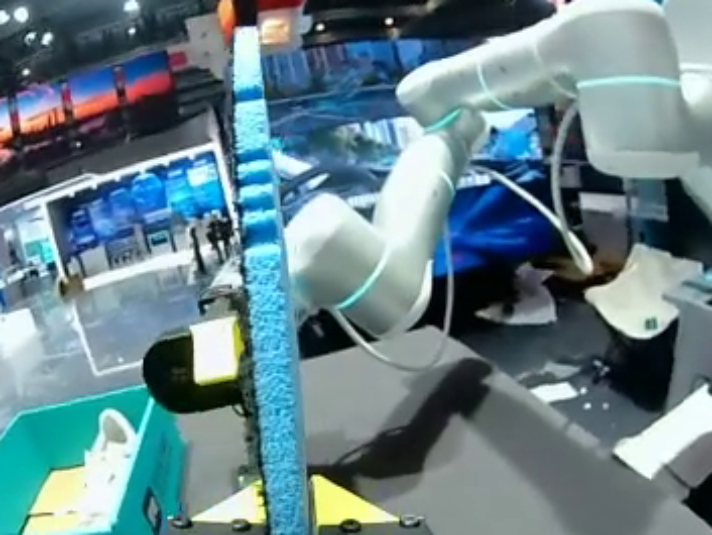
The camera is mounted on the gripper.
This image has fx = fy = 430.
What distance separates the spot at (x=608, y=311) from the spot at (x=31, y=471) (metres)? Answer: 2.26 m
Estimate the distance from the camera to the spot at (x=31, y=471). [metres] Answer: 0.52 m
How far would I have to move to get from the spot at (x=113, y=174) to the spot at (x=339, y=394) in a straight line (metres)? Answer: 6.76 m
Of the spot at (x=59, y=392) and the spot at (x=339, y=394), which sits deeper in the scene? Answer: The spot at (x=59, y=392)
